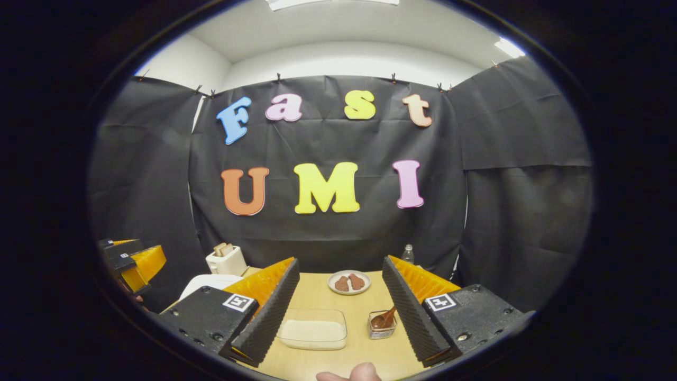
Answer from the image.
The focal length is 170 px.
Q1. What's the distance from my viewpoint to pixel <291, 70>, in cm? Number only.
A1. 92.1

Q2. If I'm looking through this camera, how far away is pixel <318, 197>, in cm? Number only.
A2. 93.2

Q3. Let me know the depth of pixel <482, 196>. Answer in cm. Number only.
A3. 77.0

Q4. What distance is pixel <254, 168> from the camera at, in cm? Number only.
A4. 88.6

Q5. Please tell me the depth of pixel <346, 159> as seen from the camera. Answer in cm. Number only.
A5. 95.7

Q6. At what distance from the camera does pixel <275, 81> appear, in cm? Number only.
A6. 88.1

